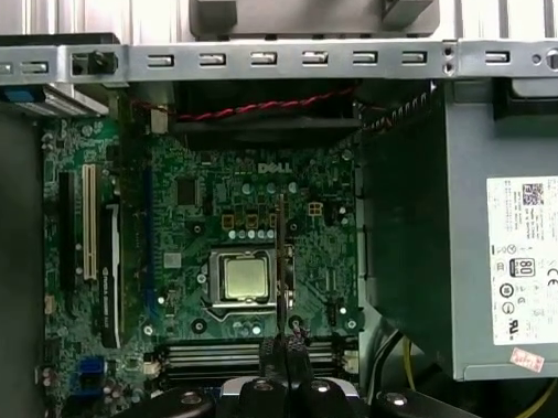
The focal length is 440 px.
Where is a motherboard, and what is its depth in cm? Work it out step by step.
Location: (160, 269)
Edges: (45, 274), (355, 264)
Span in pixels = sqrt((355 - 45)**2 + (274 - 264)**2) = 310 px
Actual span ~ 24.1 cm
Depth = focal length * actual span / span in pixels = 440 * 24.1 / 310 = 34.2 cm
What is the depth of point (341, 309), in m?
0.341
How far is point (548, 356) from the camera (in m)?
0.202
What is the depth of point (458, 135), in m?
0.204
